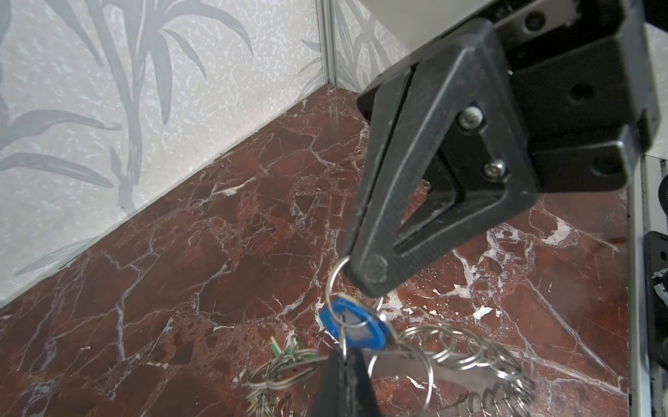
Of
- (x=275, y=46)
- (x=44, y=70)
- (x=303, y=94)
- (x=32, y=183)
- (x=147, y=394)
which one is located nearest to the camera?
(x=147, y=394)

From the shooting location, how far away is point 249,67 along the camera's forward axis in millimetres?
618

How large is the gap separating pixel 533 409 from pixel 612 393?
9.0 centimetres

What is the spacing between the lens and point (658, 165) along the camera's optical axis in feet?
1.555

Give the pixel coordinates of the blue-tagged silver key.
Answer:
(369,328)

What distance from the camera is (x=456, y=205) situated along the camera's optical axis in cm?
11.0

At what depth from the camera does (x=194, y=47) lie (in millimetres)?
514

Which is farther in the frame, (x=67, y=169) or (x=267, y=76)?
(x=267, y=76)

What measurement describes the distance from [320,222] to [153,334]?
264 millimetres

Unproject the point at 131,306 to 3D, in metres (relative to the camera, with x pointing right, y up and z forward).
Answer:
(-0.277, -0.126, 0.381)

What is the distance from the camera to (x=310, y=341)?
33.0cm

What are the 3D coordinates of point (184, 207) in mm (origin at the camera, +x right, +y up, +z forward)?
(-269, 2, 499)

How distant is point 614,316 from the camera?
31.6 cm

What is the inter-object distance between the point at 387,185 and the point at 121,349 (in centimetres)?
41.7

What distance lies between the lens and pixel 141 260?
43.0 cm

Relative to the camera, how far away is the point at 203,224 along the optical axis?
0.467 meters

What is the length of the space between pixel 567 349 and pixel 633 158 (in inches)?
12.84

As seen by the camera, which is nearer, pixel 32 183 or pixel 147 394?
pixel 147 394

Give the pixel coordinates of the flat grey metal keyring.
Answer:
[461, 376]
